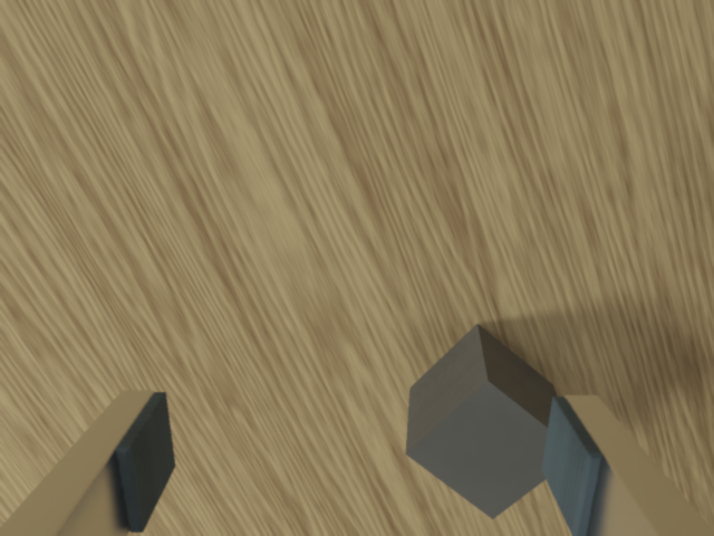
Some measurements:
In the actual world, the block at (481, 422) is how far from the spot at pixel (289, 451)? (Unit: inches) About 3.8 inches
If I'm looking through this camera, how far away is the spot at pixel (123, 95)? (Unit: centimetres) About 17.5 centimetres
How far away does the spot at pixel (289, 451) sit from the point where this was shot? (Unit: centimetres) About 22.0 centimetres
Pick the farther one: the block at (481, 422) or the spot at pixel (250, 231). The spot at pixel (250, 231)
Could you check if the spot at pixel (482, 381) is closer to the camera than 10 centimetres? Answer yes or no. No
